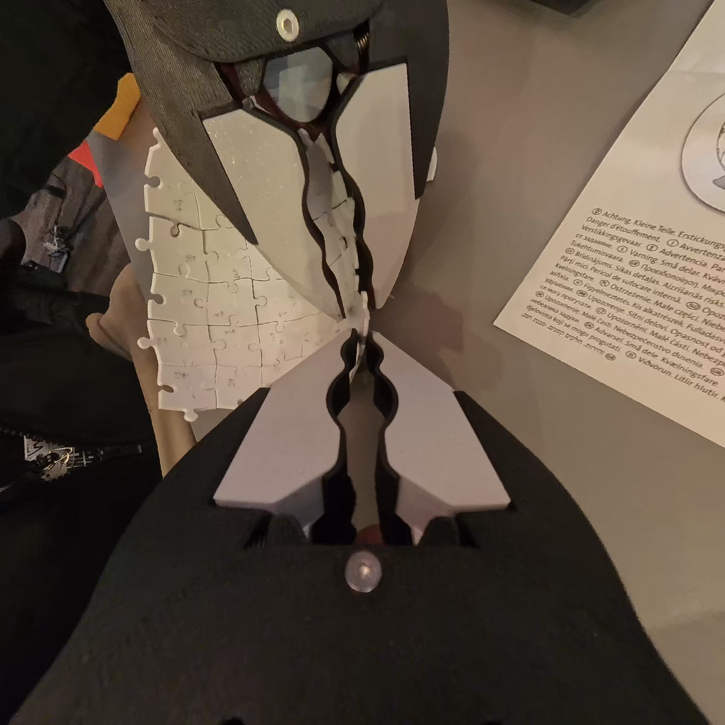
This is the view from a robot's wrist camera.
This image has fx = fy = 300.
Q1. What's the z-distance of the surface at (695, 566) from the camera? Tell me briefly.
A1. Close to 9.6 centimetres.

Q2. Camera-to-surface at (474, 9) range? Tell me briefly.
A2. Roughly 14.7 centimetres.

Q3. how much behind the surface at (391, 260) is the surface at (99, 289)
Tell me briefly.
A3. It's 202.2 centimetres deeper.

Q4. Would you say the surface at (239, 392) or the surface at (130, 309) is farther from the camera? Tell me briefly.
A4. The farther one is the surface at (130, 309).

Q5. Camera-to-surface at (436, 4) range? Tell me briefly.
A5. 8.7 centimetres, roughly.

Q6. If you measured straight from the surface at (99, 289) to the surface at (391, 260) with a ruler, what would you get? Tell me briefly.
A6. 280.2 centimetres

